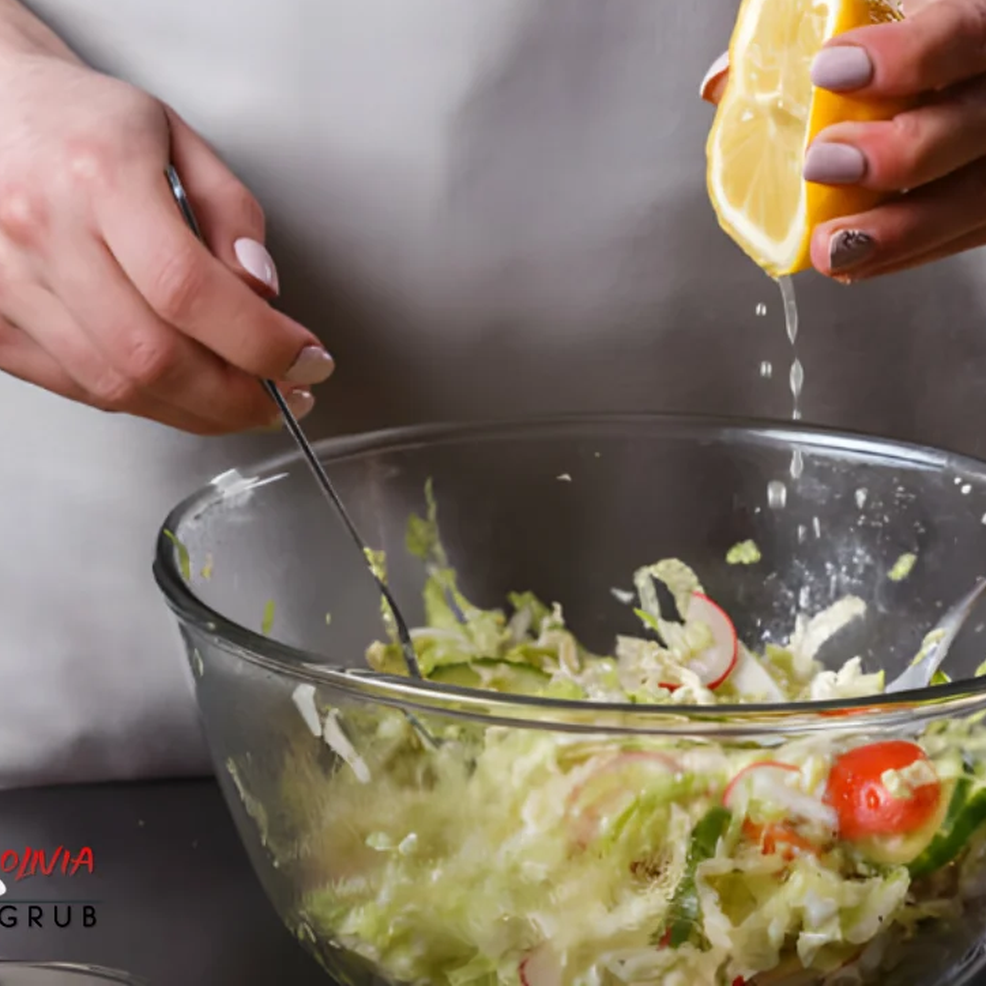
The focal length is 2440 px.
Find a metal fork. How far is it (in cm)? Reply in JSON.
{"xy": [317, 473], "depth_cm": 64.9}
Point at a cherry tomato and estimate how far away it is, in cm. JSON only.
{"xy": [873, 794], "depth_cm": 53.2}
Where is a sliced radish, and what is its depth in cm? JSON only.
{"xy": [613, 789], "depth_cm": 52.5}
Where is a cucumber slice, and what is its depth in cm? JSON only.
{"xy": [962, 827], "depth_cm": 54.1}
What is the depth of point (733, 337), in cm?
86.5
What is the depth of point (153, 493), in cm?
87.5
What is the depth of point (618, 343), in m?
0.860
